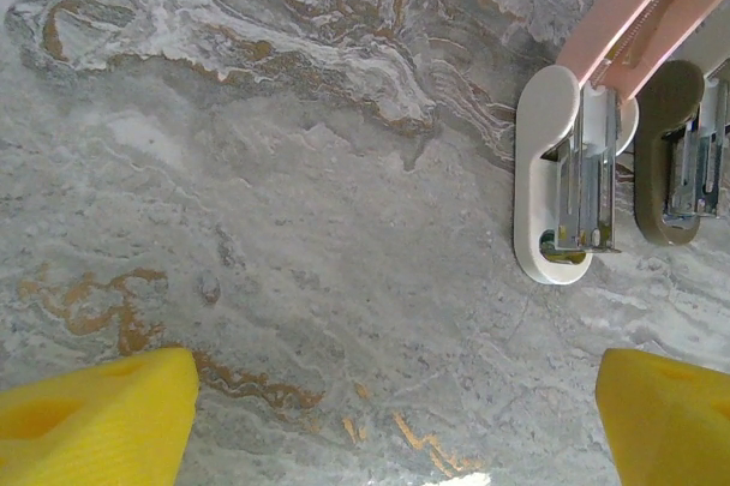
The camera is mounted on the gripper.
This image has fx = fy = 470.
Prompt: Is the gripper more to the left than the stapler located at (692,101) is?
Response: yes

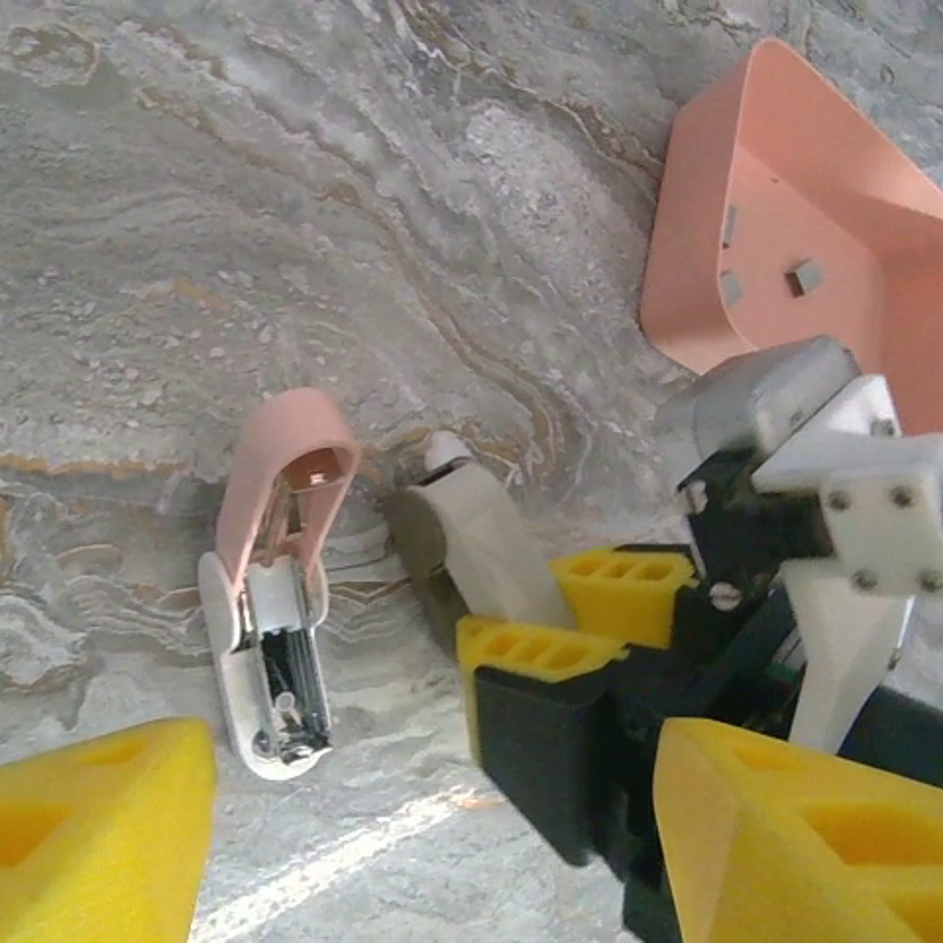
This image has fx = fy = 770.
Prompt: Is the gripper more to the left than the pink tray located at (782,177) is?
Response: yes

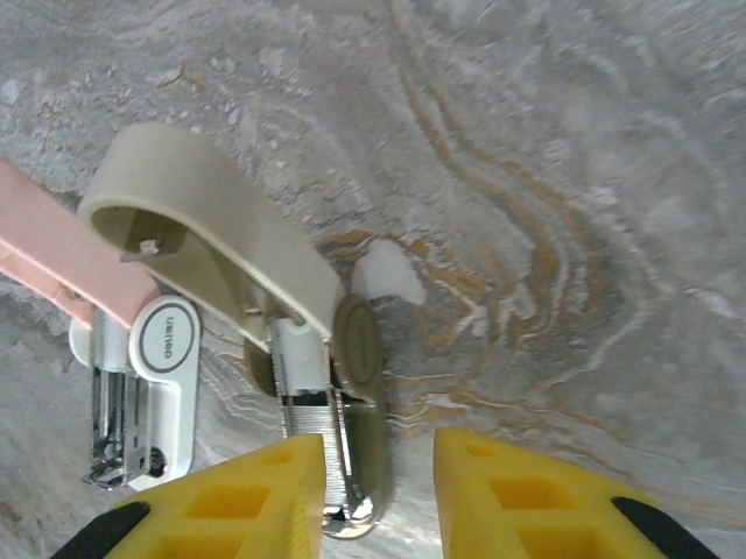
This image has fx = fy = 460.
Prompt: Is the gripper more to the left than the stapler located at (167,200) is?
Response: no

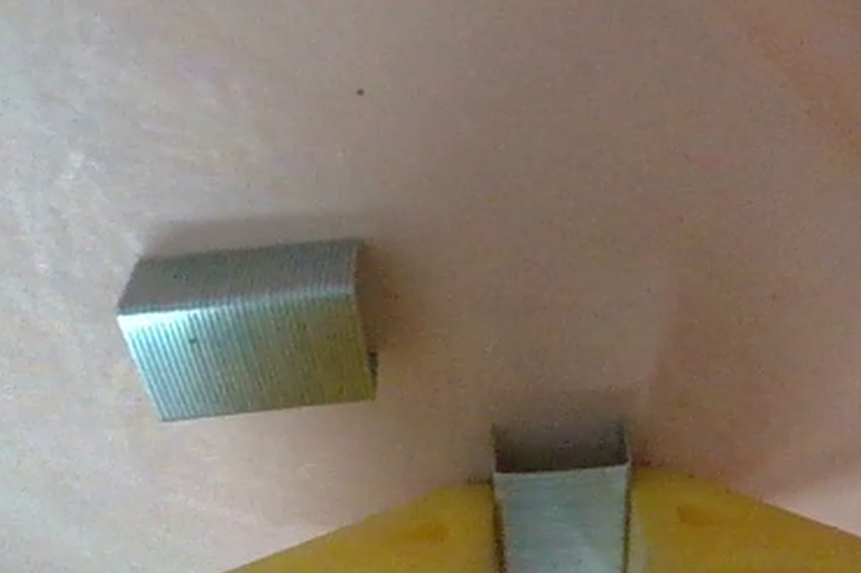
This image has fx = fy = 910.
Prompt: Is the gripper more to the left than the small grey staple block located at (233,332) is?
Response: no

